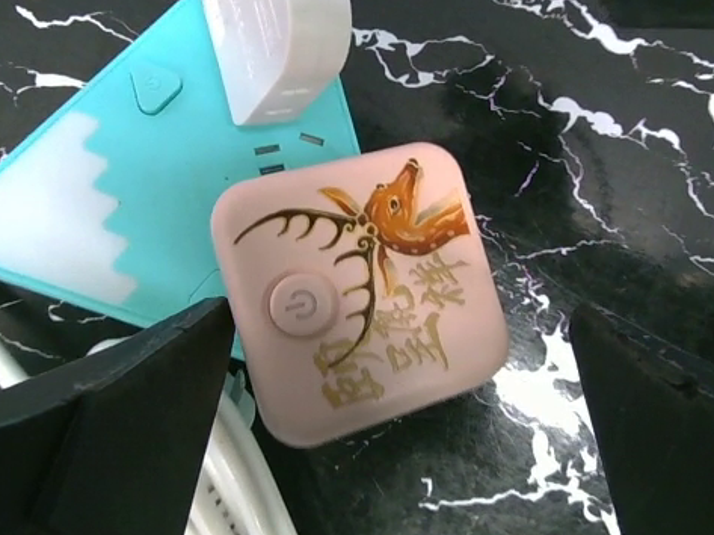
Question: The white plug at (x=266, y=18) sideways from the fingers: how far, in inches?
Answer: Left 1.3 inches.

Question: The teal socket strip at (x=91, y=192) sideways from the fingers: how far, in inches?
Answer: Left 3.5 inches.

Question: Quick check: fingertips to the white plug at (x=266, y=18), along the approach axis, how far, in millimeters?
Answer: Around 48 millimeters.

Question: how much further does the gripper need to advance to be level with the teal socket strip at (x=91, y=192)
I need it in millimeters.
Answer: Around 35 millimeters.

